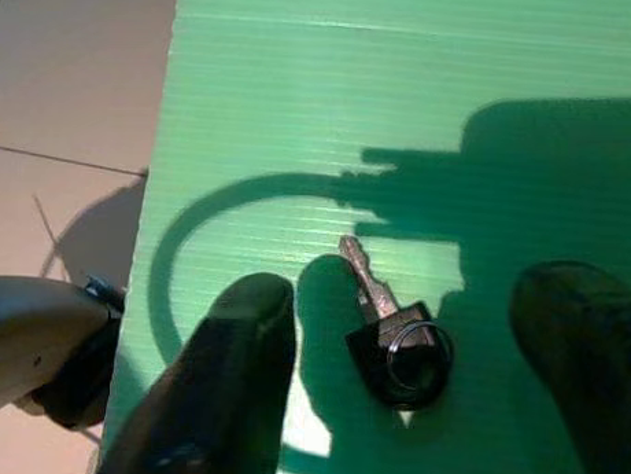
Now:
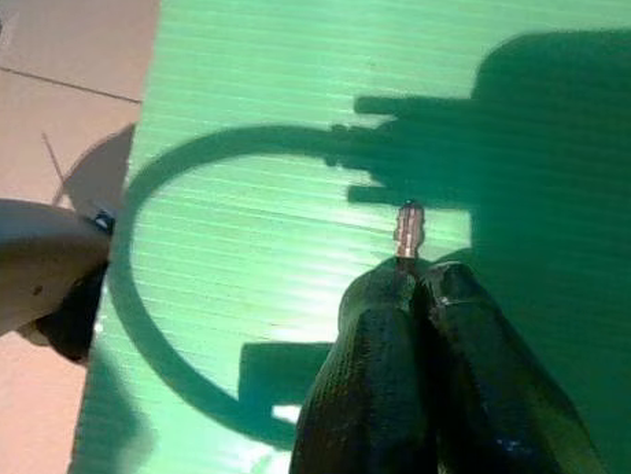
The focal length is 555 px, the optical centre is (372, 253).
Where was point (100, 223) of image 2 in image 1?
[91, 291]
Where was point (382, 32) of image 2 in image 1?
[352, 111]
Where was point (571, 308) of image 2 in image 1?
hidden
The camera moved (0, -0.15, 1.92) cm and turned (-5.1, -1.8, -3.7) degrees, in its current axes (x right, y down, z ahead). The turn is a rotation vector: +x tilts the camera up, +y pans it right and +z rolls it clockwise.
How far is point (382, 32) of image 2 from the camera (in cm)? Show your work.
Same point in image 1: (352, 111)
Lens distortion: small
With the camera's turn undone = (352, 111) rotated by (5.1, 1.8, 3.7) degrees = (380, 57)
Parallax in y = 57 - 32 = 25 px
Pixels from centre = 57 - 253 = -196 px
Depth = (focal length * move down - pixels from centre * move ahead) / parallax = (555 * (-0.15) - (-196) * 1.92) / 25 = (-83.25 - (-376.32)) / 25 = 293.07 / 25 = 11.7 cm
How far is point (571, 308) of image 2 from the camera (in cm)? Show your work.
Same point in image 1: hidden, so can't triangulate
Depth ~ 10.7 cm
